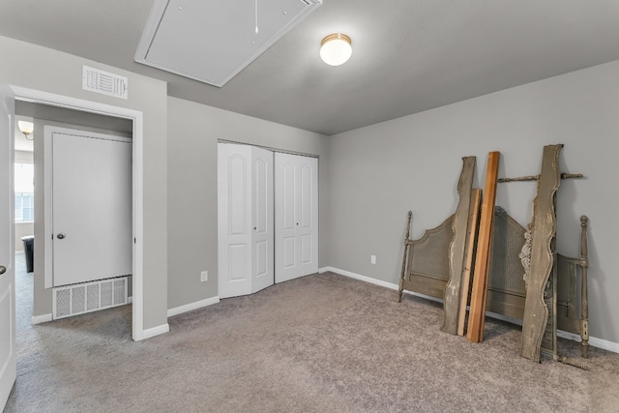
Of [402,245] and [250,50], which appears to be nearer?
[250,50]

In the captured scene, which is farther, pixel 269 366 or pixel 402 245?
pixel 402 245

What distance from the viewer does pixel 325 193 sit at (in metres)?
4.75

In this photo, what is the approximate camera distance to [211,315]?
9.70 ft

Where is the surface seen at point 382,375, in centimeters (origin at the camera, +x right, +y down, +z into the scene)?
(54, 125, 195)

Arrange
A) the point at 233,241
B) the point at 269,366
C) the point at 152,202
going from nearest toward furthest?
the point at 269,366 → the point at 152,202 → the point at 233,241

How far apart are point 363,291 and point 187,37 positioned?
3427 millimetres

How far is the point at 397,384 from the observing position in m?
1.86

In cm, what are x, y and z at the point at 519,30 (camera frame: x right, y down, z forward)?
(145, -121, 182)

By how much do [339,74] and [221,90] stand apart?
1252mm

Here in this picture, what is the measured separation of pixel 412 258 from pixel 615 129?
2193mm

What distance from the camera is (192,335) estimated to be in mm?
2523

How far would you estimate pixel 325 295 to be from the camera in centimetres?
358

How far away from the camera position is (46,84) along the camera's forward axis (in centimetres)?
201

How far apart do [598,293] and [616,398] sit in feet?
3.07

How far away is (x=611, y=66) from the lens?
2268 millimetres

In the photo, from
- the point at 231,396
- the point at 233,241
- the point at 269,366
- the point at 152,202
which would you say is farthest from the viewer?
the point at 233,241

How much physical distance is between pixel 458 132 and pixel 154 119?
3.33 m

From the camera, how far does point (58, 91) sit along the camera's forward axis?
6.73ft

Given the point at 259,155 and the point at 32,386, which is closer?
the point at 32,386

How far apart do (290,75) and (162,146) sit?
1.39 m

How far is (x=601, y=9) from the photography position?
64.1 inches

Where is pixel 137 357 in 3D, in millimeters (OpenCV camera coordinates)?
(-1405, 1235, 2162)
